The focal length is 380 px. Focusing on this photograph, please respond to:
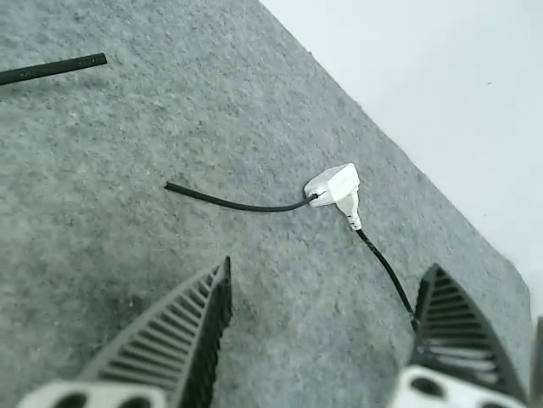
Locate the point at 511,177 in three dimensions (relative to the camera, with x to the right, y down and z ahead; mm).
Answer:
(335, -38, 533)

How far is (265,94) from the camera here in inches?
13.21

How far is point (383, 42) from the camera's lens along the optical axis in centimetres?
41.9

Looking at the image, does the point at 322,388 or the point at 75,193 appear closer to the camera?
the point at 75,193

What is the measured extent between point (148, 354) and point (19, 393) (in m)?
0.088

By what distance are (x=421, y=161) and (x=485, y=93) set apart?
117 mm

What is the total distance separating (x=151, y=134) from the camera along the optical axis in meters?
0.228

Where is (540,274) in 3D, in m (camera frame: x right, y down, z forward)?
(0.480, 0.123, 0.680)

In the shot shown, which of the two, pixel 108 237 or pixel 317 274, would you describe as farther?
pixel 317 274

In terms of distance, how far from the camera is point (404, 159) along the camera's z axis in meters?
0.520

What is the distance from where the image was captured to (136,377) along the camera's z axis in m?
0.080

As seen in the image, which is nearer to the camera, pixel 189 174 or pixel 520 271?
pixel 189 174

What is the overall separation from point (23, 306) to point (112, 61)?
14.8 centimetres

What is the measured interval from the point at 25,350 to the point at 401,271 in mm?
331

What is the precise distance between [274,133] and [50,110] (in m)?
0.174

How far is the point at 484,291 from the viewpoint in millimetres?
536

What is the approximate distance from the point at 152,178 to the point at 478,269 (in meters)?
0.512

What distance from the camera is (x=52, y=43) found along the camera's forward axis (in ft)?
0.670

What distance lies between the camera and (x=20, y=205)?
16.3cm

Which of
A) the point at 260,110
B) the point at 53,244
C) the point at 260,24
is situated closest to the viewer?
the point at 53,244

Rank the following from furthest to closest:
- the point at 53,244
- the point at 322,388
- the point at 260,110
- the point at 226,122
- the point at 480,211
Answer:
the point at 480,211 → the point at 260,110 → the point at 226,122 → the point at 322,388 → the point at 53,244

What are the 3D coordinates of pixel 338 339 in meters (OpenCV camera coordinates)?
(0.049, 0.096, 0.274)

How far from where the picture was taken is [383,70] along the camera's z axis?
0.443 metres
